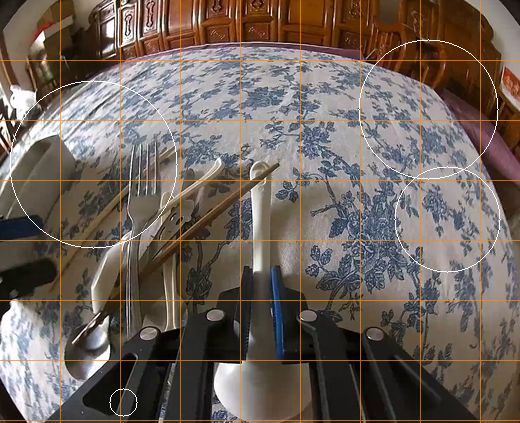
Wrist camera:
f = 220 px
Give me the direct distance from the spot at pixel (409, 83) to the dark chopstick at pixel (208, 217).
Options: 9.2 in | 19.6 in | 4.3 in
19.6 in
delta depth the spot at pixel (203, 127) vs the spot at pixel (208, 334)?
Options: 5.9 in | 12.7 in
5.9 in
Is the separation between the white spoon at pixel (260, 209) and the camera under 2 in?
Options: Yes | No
No
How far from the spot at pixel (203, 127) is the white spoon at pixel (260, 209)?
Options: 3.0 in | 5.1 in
5.1 in
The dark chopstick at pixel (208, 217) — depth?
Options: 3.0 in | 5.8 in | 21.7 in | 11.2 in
5.8 in
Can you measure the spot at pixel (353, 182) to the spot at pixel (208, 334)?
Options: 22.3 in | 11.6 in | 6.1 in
6.1 in
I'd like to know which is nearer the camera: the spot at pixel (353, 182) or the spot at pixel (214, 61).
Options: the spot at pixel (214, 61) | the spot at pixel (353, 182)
the spot at pixel (353, 182)
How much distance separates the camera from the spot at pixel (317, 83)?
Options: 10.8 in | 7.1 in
10.8 in
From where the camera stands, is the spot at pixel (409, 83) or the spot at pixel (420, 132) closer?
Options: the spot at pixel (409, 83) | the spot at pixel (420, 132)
the spot at pixel (420, 132)
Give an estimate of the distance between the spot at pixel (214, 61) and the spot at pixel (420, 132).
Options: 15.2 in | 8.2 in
15.2 in
